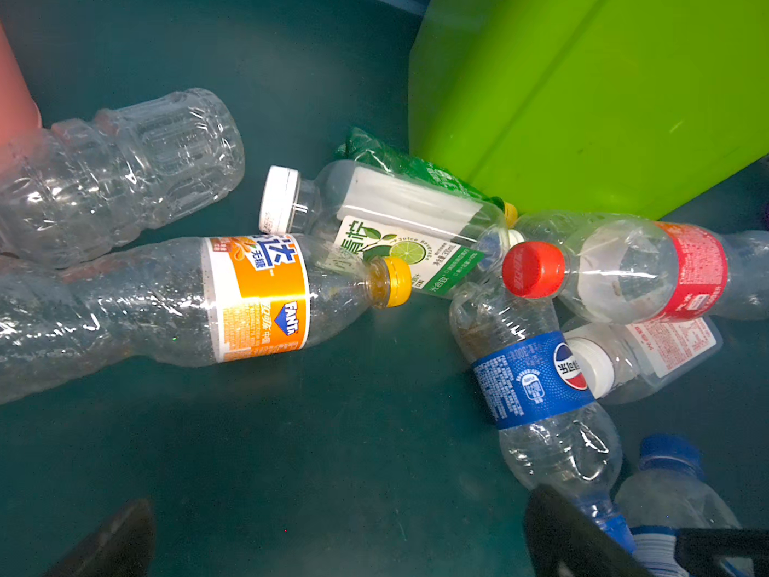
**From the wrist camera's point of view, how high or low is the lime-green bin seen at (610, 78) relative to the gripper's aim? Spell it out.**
Up by ten centimetres

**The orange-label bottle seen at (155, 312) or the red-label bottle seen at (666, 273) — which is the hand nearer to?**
The orange-label bottle

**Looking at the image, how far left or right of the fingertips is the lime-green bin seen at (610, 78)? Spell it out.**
Right by eighteen centimetres

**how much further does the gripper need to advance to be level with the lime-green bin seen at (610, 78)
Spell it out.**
Twenty centimetres

